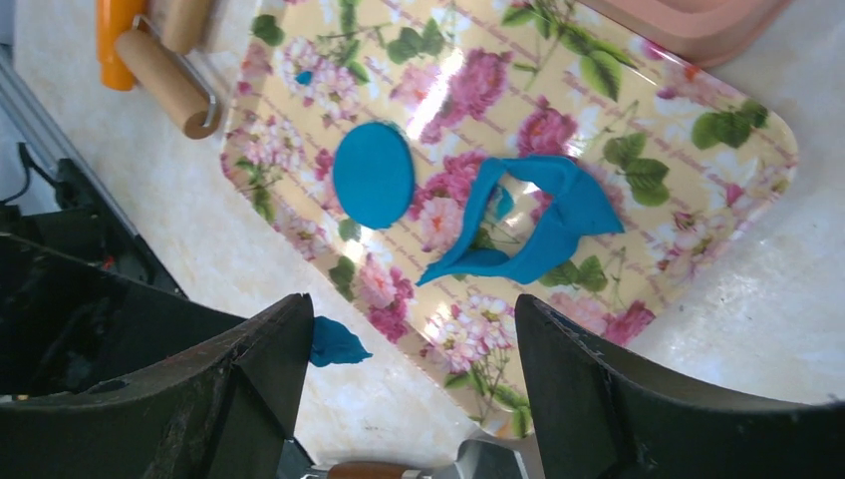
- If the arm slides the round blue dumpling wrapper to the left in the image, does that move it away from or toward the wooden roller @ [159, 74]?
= toward
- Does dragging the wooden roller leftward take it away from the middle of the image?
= yes
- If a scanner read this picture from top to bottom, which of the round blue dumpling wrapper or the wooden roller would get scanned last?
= the round blue dumpling wrapper
